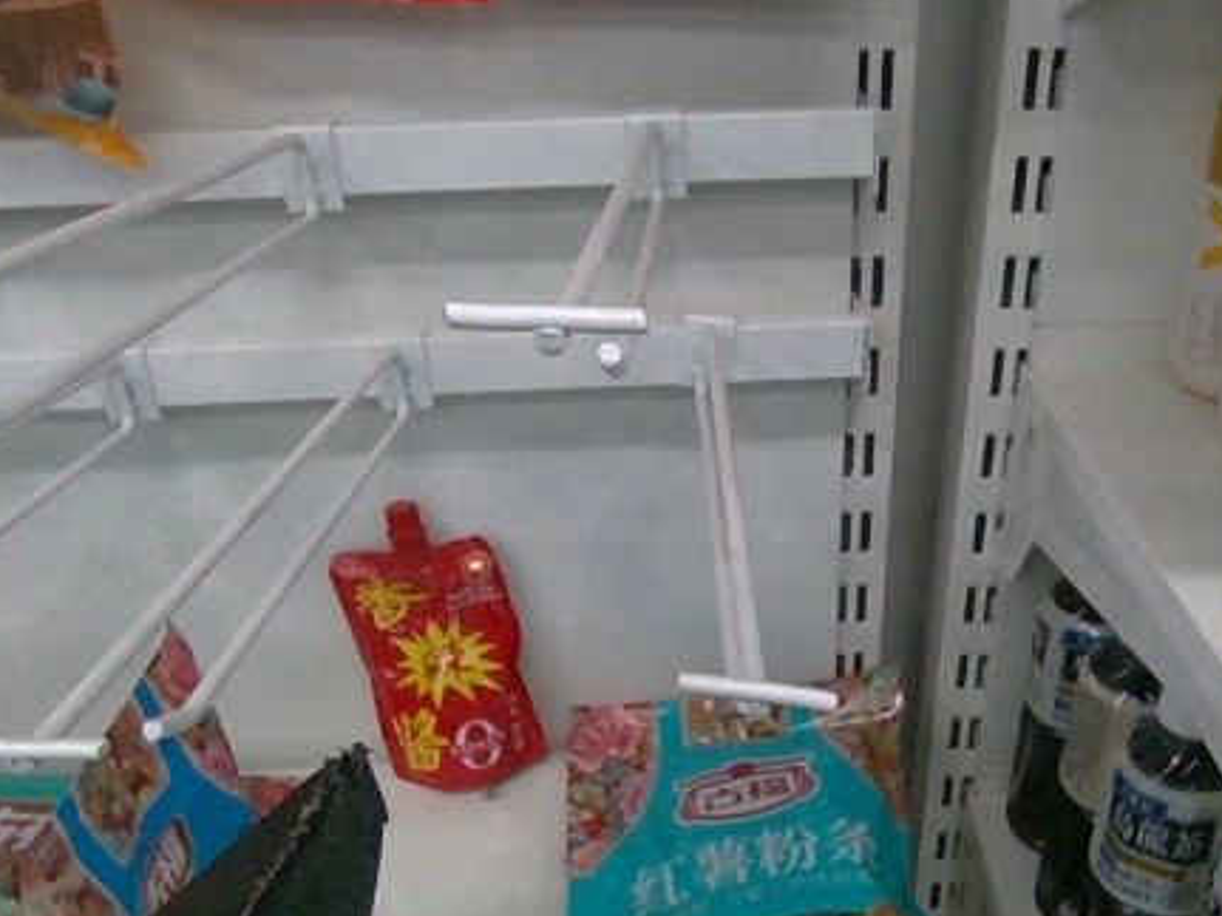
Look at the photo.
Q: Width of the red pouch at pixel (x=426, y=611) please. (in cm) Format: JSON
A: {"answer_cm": 9.0}
